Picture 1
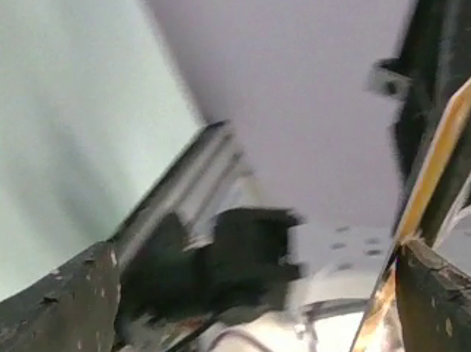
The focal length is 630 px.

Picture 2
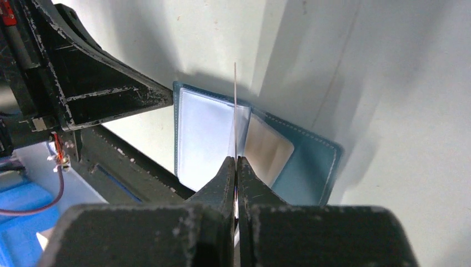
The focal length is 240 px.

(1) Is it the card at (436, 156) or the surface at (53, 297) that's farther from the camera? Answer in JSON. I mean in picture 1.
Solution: {"result": "card at (436, 156)"}
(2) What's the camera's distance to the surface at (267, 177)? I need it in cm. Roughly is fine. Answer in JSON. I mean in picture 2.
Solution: {"result_cm": 19}
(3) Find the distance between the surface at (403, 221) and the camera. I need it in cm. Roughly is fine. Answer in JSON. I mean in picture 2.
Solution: {"result_cm": 14}
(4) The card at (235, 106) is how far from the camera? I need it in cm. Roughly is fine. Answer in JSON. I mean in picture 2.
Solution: {"result_cm": 18}
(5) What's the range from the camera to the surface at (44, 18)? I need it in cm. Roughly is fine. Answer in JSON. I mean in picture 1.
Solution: {"result_cm": 56}
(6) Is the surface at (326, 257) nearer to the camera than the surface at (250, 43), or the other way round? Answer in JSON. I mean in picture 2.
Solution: {"result": "surface at (326, 257)"}
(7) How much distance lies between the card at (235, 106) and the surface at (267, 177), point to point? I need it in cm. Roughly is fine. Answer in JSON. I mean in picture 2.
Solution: {"result_cm": 6}
